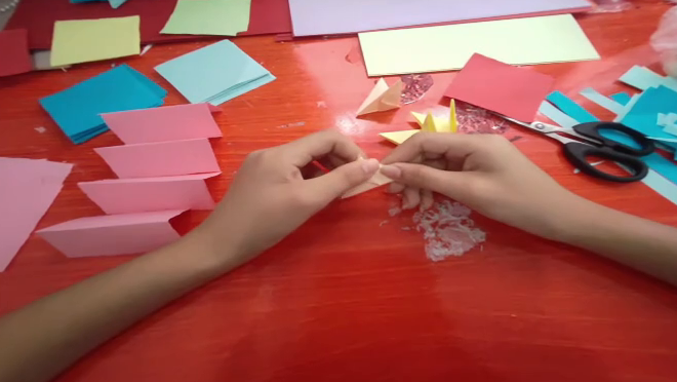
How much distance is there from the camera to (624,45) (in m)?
0.279

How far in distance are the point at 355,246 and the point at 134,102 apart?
241mm

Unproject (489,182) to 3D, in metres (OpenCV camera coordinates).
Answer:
(0.081, -0.007, 0.175)

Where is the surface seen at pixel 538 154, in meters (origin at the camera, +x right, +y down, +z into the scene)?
(0.150, -0.037, 0.240)

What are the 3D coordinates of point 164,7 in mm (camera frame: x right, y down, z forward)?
(-186, -259, 310)

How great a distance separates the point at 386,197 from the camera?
228 millimetres

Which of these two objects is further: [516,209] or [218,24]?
[218,24]

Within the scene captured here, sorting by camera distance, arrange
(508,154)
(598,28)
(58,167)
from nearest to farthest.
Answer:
(508,154)
(58,167)
(598,28)

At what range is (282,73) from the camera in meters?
0.276

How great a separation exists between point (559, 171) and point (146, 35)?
401 millimetres

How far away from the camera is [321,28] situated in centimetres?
29.1

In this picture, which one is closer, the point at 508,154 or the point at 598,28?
the point at 508,154

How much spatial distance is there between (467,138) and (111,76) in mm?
316

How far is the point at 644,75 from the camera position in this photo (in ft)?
0.854

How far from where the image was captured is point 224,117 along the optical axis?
0.862ft

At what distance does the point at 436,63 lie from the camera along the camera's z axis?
0.271 metres

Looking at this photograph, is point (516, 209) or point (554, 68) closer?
point (516, 209)

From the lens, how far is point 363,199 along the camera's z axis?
22.9cm

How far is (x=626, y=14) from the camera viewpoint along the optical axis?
0.293 meters

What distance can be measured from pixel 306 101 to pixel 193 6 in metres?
0.210

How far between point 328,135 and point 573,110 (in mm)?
211

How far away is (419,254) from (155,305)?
0.152 metres

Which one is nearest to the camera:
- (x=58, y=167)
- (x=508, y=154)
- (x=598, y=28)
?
(x=508, y=154)
